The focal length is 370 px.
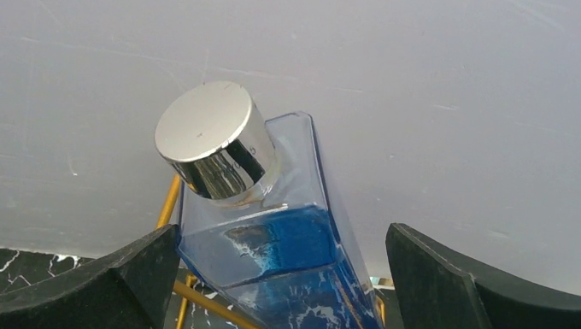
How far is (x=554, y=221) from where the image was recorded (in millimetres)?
320

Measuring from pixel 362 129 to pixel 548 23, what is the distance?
0.370ft

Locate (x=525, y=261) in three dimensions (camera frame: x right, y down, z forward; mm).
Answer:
(242, 99, 374)

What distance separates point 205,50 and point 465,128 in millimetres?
174

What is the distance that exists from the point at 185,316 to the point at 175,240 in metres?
0.234

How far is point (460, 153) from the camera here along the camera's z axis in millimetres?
267

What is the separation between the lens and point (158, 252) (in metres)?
0.126

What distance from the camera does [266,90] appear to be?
22.5 centimetres

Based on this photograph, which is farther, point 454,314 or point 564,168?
point 564,168

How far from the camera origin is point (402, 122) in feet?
0.806

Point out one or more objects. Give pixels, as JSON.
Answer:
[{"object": "wine bottle", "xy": [289, 265]}, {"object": "wine rack", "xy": [216, 304]}]

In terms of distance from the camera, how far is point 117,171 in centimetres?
27.3

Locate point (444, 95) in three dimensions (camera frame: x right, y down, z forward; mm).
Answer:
(94, -42, 229)

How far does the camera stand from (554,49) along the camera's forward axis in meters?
0.203

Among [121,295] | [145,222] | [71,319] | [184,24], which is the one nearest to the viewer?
[71,319]

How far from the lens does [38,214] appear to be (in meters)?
0.309

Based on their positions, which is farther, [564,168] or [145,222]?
[145,222]

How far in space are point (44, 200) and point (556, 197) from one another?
1.361 feet
